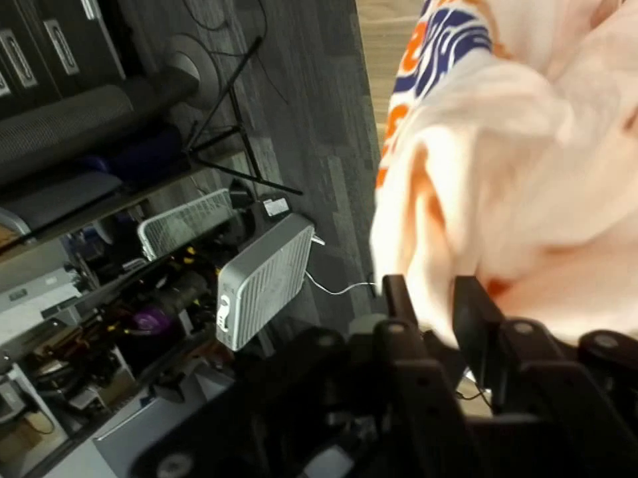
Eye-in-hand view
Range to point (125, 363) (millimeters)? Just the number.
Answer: 3101
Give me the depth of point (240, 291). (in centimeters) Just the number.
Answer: 195
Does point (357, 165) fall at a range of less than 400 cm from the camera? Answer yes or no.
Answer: Yes.
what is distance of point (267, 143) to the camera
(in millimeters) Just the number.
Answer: 2152
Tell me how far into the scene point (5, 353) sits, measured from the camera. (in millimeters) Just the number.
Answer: 2339
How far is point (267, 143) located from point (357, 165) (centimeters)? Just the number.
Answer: 46
